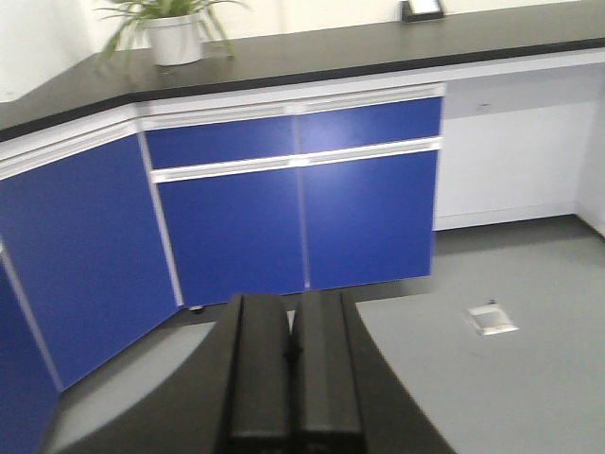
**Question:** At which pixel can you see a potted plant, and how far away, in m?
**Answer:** <175, 34>, 1.28m

